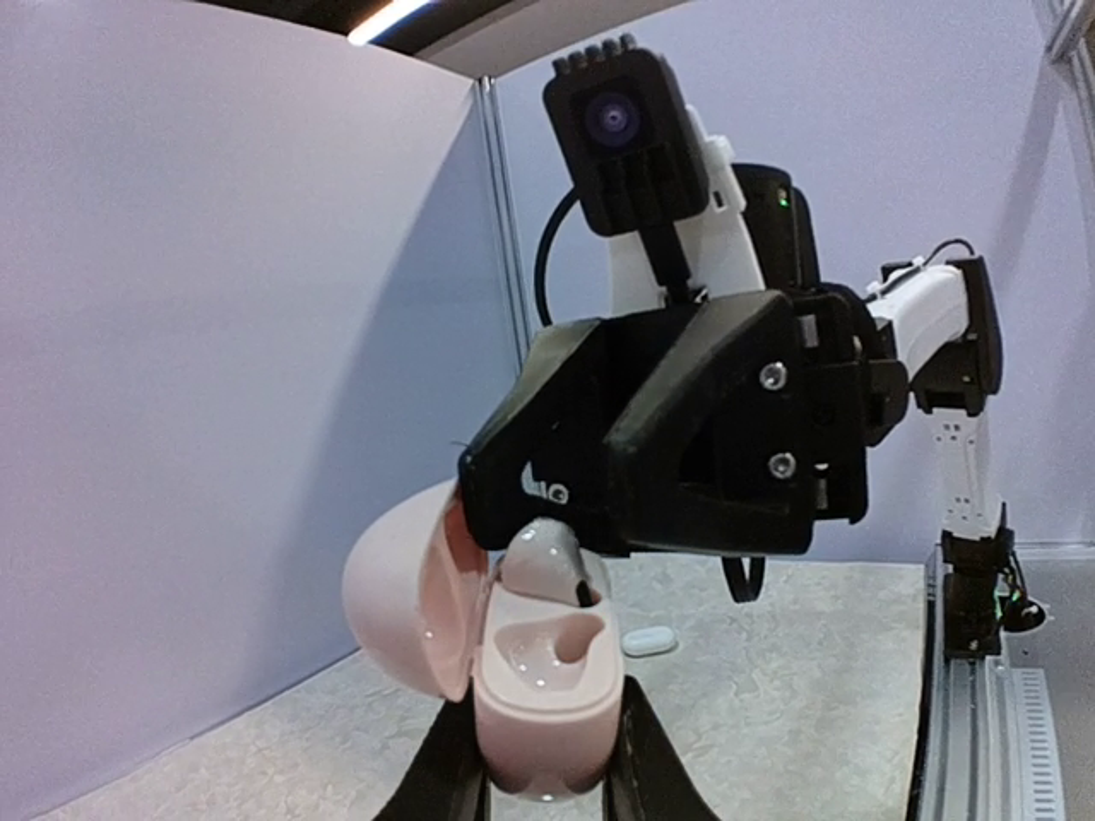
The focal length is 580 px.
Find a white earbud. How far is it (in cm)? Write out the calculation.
Location: (541, 563)
Edge pixels: (507, 551), (584, 567)
Apparent size = sqrt((584 - 507)^2 + (567 - 551)^2) = 79 px
Real size ≈ 1.2 cm
Depth = focal length * real size / apparent size = 580 * 1.2 / 79 = 8.8 cm
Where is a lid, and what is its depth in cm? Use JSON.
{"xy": [416, 577], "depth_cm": 7.3}
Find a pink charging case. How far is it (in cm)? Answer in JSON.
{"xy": [428, 611], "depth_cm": 7.2}
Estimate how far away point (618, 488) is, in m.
0.090
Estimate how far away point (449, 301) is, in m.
0.986
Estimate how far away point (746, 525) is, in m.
0.121
